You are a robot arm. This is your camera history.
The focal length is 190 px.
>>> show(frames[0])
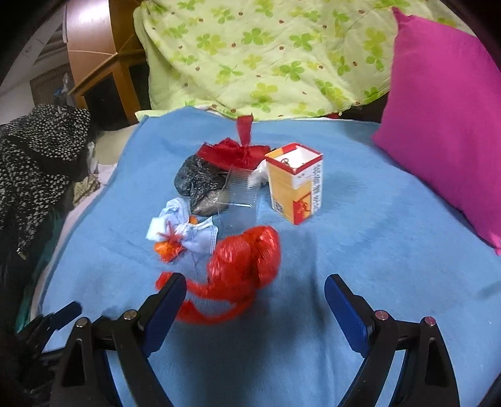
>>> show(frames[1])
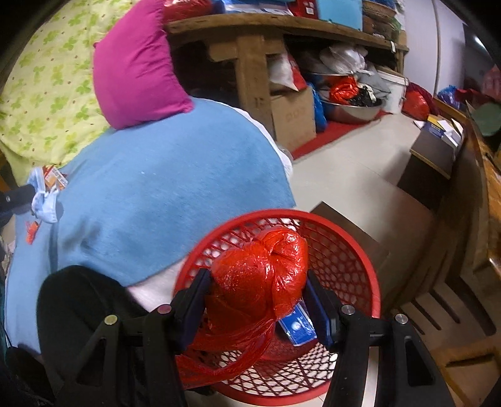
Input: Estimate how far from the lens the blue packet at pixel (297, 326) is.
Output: 9.3 in.
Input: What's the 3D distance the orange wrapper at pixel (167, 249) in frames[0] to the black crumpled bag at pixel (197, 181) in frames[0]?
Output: 4.1 in.
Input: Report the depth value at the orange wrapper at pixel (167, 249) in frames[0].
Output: 8.6 in.
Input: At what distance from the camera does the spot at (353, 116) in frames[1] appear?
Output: 37.6 in.
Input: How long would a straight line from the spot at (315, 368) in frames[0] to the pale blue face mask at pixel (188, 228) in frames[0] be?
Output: 7.5 in.
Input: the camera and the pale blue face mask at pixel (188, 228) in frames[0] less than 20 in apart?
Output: Yes.
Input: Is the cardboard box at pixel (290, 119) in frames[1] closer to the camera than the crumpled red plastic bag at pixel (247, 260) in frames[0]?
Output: No.
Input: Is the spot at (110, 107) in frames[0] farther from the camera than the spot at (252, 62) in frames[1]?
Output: Yes.
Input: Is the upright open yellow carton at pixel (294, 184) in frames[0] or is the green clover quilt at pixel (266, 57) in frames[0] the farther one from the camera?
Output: The green clover quilt.
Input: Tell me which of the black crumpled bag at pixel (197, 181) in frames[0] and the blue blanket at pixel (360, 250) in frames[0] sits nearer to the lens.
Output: The blue blanket.
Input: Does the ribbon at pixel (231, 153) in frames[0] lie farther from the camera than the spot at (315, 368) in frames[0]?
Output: Yes.
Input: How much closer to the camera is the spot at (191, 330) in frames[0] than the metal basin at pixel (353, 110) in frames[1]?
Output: 29.1 in.
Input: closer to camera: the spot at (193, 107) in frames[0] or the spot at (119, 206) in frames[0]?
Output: The spot at (119, 206) in frames[0].
